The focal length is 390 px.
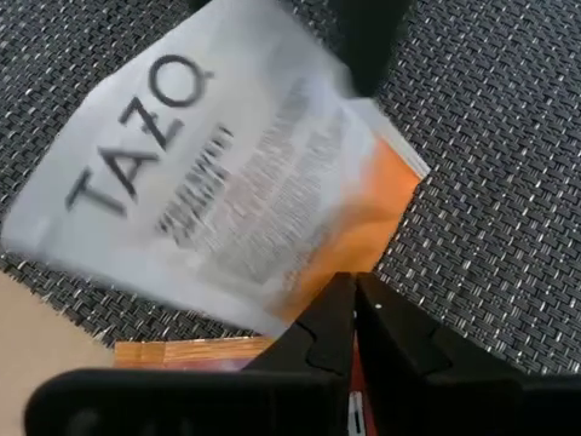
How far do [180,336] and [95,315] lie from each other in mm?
25

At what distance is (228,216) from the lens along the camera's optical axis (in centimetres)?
9.8

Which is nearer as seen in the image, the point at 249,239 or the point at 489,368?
the point at 489,368

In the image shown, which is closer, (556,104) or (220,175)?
(220,175)

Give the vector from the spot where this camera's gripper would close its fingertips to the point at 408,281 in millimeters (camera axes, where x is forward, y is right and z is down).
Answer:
(1, 19, -2)

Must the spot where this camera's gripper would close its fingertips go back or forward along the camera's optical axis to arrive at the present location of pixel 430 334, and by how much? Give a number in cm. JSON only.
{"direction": "back", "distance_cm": 4.1}

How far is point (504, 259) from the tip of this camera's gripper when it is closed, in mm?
49

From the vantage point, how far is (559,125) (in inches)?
4.93

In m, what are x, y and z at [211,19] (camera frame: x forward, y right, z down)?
(0.092, -0.018, -0.046)

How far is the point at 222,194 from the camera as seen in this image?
0.097 m

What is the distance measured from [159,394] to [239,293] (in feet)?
0.213

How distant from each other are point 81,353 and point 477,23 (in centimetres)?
16.6

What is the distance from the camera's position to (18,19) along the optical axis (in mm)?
143

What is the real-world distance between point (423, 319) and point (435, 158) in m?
0.065

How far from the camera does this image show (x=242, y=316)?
0.331 ft

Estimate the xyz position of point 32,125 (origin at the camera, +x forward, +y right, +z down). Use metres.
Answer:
(0.129, -0.083, -0.030)

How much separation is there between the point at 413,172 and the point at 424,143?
11 mm

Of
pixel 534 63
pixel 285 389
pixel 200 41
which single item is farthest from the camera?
pixel 534 63

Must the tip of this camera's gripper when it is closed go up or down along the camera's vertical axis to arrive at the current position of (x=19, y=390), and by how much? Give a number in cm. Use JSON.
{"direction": "down", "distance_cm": 2.4}

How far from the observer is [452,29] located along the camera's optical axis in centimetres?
13.9

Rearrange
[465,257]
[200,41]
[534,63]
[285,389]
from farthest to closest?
[534,63] > [465,257] > [200,41] > [285,389]

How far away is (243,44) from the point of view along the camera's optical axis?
9.7 centimetres

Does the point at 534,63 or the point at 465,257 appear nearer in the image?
the point at 465,257

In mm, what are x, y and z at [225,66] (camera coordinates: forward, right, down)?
(95, -16, -36)

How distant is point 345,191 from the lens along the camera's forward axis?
0.364 ft

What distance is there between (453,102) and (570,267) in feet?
0.204

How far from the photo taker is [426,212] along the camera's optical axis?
11.7cm
